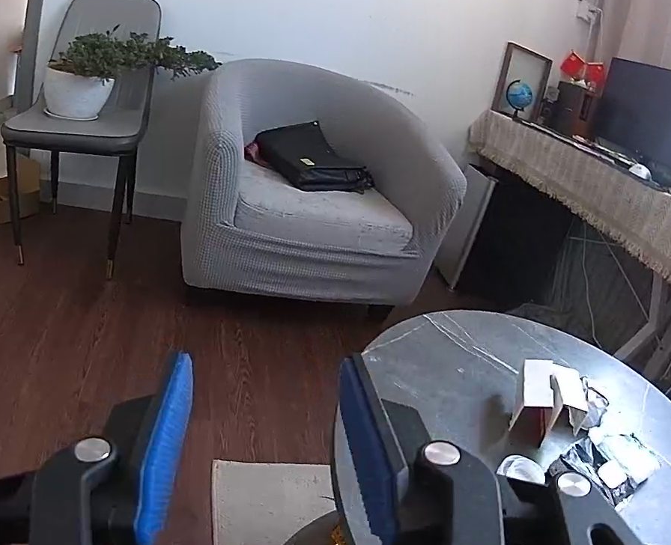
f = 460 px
From this vantage point, how far off is the round table at <448, 358>?
Roughly 0.44 m
Could you estimate how far the spot at <246, 32> is from the camera?
Roughly 1.40 m
More than 3 m between the camera and the spot at <356, 156>?
No
